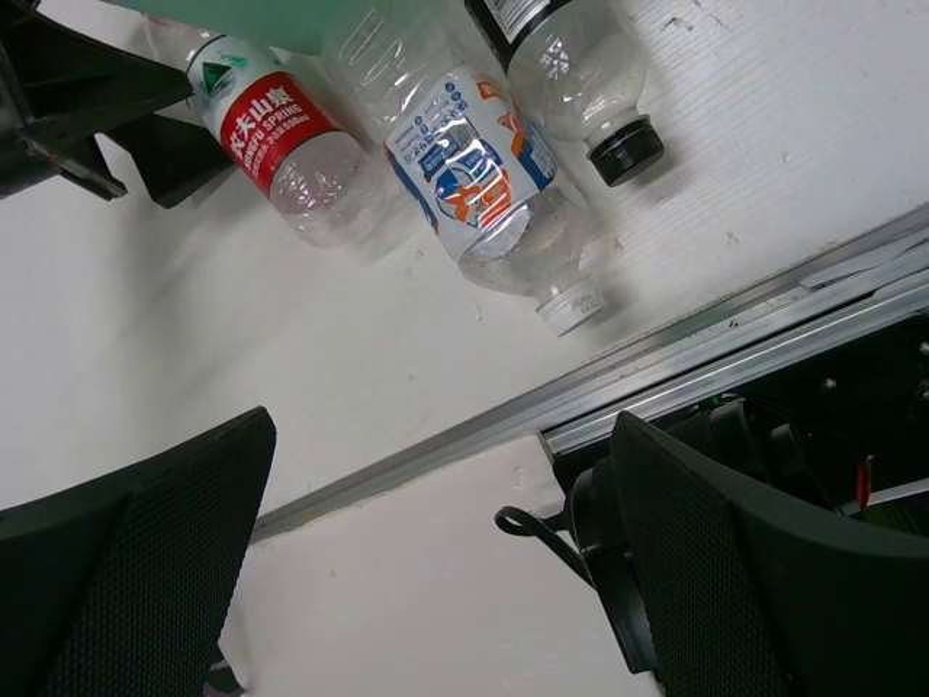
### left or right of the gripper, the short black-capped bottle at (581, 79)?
Right

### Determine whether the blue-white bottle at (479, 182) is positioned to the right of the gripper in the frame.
Yep

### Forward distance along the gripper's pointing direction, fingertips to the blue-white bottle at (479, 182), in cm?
Roughly 14.5 centimeters

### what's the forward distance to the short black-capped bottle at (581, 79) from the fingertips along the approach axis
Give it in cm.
Roughly 16.3 centimeters

